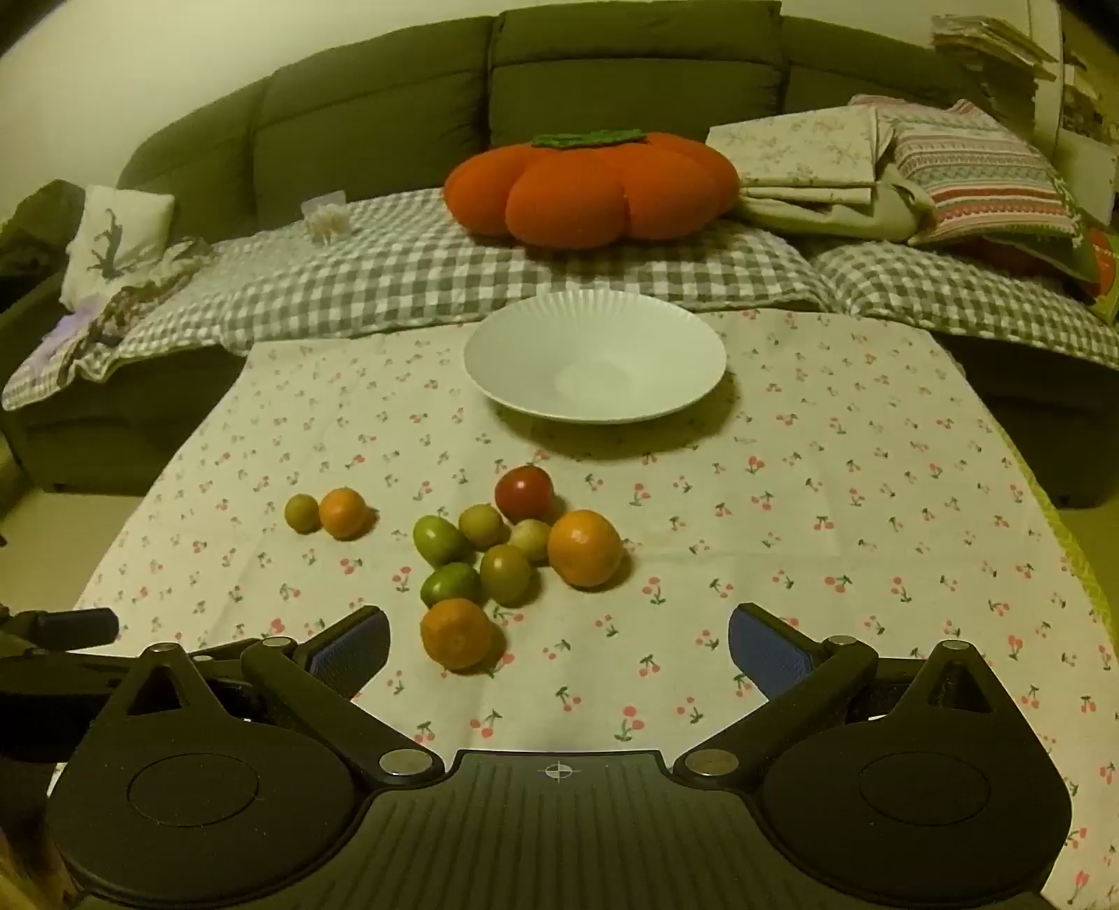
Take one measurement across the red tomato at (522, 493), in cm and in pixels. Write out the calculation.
Real size ≈ 3.7 cm
Edges: (495, 496), (553, 491)
Size in pixels = √((553 − 495)² + (496 − 491)²) = 58 px
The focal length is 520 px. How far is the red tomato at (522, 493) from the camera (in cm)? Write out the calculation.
Depth = focal length × real size ÷ size in pixels = 520 × 3.7 ÷ 58 = 33.2 cm
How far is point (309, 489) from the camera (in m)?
0.384
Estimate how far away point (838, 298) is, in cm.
53.8
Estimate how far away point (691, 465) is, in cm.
35.9
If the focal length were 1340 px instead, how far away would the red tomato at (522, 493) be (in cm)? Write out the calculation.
Depth = focal length × real size ÷ size in pixels = 1340 × 3.7 ÷ 58 = 85.5 cm
